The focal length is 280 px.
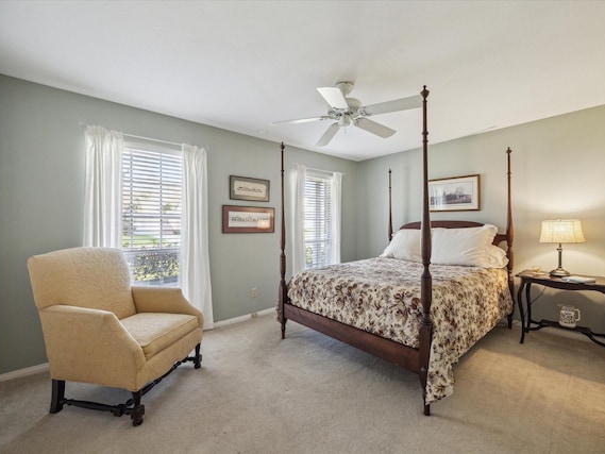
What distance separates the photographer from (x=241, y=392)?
7.14ft

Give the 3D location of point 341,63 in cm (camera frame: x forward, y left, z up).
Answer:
(217, -31, 126)

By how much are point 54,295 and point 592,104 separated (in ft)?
16.8

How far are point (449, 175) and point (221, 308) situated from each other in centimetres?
370

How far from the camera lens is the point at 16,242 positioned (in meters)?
2.48

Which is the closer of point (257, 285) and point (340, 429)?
point (340, 429)

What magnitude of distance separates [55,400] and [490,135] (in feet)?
16.7

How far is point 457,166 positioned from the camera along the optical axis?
4000mm

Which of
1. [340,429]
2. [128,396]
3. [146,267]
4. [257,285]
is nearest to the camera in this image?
[340,429]

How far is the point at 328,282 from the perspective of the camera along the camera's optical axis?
9.01 feet

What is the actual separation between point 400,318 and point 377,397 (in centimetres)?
60

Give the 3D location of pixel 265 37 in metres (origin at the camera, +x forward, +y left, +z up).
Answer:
(1.91, 0.25, 1.27)

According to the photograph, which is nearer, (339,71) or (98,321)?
(98,321)

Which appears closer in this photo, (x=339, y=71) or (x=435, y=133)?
(x=339, y=71)

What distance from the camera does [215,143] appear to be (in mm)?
3651

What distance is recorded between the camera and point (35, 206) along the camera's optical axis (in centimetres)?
256

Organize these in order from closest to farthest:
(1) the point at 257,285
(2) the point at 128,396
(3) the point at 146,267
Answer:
1. (2) the point at 128,396
2. (3) the point at 146,267
3. (1) the point at 257,285

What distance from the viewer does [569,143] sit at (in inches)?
119

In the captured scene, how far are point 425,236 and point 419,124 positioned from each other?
2036mm

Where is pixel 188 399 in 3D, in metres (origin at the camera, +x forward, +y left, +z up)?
(2.12, 0.83, -1.26)

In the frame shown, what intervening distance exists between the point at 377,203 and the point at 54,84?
443cm

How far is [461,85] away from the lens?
8.05ft

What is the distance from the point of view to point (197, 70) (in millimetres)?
2355
